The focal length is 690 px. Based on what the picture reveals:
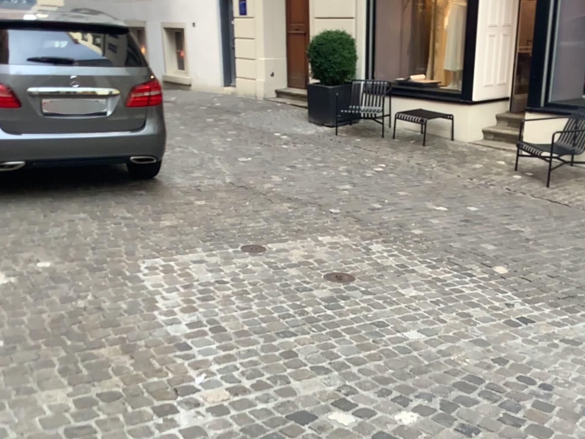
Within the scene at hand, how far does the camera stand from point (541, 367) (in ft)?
10.9

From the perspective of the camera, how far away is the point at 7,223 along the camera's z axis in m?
5.07

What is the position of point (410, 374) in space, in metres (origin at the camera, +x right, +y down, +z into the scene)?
(0.55, 0.72, 3.15)

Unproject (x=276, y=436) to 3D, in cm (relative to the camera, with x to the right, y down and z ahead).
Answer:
(-6, 81, 255)

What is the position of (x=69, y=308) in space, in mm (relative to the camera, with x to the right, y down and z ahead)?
(-1160, 468, 3646)

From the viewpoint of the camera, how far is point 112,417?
2611 mm

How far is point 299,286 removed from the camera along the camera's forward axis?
4.23 m

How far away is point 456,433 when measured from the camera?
2.66m

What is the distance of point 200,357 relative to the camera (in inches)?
125

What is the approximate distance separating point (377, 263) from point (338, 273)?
1.34 ft

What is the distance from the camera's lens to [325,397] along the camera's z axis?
113 inches

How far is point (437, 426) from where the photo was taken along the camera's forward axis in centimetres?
269

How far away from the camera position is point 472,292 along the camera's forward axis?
4399 millimetres
